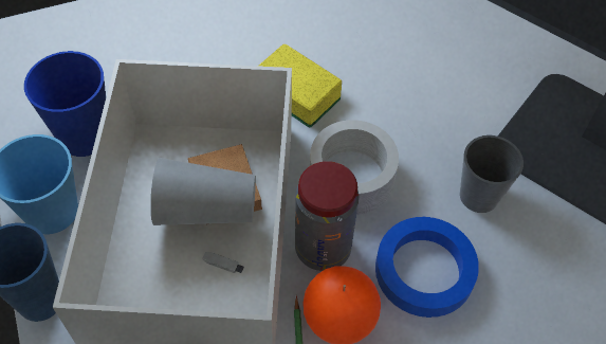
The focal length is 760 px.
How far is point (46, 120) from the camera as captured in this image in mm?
863

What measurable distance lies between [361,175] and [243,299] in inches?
8.30

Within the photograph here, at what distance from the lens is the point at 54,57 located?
882 mm

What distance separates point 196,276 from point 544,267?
38.8 centimetres

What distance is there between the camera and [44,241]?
74.8cm

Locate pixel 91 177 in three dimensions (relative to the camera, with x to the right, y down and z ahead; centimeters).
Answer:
(-21.6, 0.5, 77.9)

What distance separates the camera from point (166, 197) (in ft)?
2.643

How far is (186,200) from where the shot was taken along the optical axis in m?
0.808

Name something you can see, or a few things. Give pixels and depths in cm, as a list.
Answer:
- plug [222,263]: 84.8 cm
- jar [325,215]: 75.1 cm
- cup [66,91]: 92.3 cm

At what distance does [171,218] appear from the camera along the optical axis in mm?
818

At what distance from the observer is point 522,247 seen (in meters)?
0.876

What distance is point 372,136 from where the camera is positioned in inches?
35.51

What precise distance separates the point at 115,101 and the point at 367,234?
1.060ft

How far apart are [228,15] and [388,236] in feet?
1.354

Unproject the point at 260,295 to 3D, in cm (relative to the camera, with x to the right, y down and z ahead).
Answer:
(-4.6, 13.4, 83.5)
